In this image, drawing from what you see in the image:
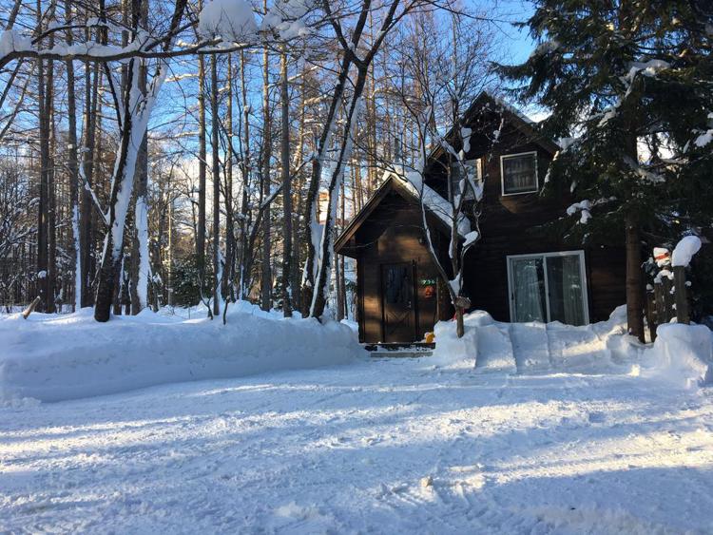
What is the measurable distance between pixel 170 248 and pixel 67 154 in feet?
57.2

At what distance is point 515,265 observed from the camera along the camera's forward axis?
12672 millimetres

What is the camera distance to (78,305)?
18.4m

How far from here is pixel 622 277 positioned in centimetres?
1164

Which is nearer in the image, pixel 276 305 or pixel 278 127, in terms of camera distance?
pixel 278 127

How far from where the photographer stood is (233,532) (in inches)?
98.0

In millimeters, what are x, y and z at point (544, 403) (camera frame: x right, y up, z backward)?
(2029, -1469, -5418)

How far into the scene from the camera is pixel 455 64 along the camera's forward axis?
34.3 ft

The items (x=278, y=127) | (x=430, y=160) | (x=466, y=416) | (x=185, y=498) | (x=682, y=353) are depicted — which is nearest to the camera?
(x=185, y=498)

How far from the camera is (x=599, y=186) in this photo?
30.3ft

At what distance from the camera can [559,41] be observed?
9.38 metres

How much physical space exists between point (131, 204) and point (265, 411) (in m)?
20.1

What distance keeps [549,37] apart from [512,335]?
19.6ft

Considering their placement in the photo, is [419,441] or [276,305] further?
[276,305]

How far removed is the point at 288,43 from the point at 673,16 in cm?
750

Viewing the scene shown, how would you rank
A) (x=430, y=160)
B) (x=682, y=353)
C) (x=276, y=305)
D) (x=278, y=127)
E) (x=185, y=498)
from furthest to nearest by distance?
(x=276, y=305), (x=278, y=127), (x=430, y=160), (x=682, y=353), (x=185, y=498)

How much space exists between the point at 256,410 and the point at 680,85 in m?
8.18

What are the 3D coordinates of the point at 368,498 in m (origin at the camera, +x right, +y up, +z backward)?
(0.07, -1.34, -2.90)

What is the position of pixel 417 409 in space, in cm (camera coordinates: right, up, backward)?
(65, -151, -535)

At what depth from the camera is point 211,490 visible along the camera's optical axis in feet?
10.0

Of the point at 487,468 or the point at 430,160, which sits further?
the point at 430,160

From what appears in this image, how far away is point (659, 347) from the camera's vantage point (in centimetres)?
708

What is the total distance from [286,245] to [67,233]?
24.5 m
